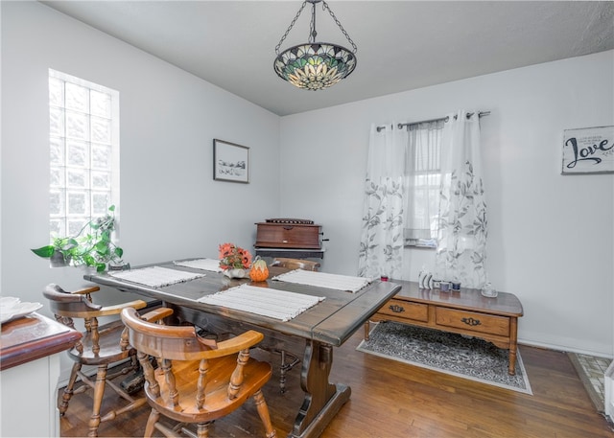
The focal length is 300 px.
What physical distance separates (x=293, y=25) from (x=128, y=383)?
2.75 metres

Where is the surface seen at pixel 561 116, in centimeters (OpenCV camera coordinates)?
(230, -93, 270)

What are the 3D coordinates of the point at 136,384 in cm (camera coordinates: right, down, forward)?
(-115, 112, 202)

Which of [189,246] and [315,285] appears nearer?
[315,285]

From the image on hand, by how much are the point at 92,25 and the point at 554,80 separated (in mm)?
3882

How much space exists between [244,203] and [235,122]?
98 centimetres

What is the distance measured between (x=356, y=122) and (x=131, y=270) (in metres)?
2.89

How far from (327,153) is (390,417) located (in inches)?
117

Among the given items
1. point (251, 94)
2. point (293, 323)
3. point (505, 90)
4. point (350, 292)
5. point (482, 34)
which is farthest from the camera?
point (251, 94)

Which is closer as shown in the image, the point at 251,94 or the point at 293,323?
the point at 293,323

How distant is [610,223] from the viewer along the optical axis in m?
2.56

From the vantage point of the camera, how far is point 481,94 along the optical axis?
3006 millimetres

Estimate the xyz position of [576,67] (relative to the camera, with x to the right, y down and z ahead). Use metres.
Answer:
(2.37, -1.33, 2.63)

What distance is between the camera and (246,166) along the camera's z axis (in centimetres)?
369

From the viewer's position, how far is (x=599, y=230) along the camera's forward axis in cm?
259

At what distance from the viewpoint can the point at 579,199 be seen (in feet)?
8.70

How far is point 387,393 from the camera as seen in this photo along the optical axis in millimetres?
2088

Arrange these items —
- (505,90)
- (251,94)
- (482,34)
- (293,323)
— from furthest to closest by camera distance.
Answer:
1. (251,94)
2. (505,90)
3. (482,34)
4. (293,323)

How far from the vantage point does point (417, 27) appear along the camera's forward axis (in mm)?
2225

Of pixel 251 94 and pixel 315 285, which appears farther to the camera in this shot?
pixel 251 94

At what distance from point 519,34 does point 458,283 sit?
211 cm

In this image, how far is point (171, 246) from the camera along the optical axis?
285cm

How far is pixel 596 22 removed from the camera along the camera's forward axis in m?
2.16
